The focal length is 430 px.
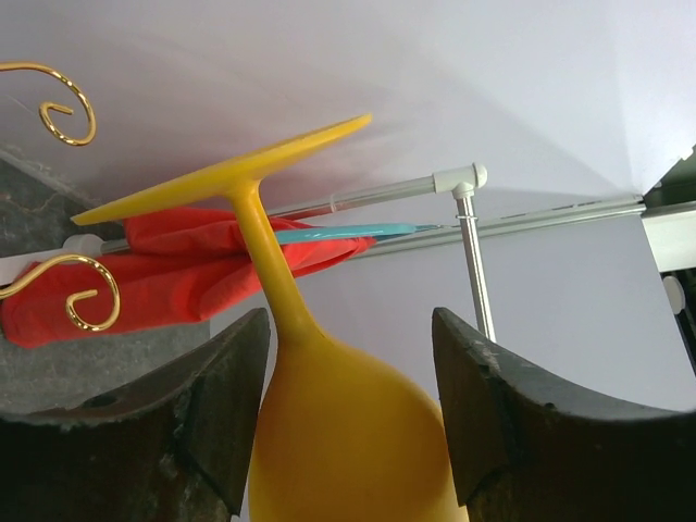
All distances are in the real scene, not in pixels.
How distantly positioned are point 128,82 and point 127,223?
0.507 ft

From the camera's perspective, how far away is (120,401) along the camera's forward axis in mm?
73

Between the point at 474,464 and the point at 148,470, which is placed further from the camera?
the point at 474,464

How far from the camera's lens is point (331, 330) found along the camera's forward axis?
3.018 ft

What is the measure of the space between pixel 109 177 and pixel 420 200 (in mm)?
505

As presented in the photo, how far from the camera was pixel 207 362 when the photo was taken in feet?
0.31

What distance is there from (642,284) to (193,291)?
86.5cm

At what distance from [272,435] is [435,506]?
47mm

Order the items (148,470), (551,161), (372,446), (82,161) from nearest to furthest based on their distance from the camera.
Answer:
1. (148,470)
2. (372,446)
3. (82,161)
4. (551,161)

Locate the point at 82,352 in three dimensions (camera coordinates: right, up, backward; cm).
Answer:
(-37.1, -12.6, -57.1)

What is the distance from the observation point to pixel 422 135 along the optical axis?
0.57 metres

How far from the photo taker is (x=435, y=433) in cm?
12.0

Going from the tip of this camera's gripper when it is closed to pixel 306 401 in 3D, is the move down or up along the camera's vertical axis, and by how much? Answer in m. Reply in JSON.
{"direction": "down", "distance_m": 0.020}

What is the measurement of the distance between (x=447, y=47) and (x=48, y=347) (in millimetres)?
583

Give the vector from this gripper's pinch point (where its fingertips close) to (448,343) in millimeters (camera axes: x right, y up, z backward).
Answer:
(28, -4, 32)

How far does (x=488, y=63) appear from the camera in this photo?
0.46 m

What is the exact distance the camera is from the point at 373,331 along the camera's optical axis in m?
0.90

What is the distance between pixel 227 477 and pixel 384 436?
0.132ft

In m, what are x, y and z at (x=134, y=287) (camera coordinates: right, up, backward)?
(-0.228, -0.028, -0.437)

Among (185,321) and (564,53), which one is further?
(564,53)

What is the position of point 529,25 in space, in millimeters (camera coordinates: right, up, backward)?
(171, 230, -412)

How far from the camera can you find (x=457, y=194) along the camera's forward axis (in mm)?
513

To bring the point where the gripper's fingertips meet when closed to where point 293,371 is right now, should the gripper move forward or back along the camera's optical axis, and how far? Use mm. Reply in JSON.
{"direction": "back", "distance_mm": 27}

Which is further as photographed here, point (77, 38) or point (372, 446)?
point (77, 38)

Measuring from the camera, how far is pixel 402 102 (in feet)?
1.64

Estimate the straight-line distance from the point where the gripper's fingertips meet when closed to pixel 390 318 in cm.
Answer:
76.5

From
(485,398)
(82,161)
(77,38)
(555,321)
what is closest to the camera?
(485,398)
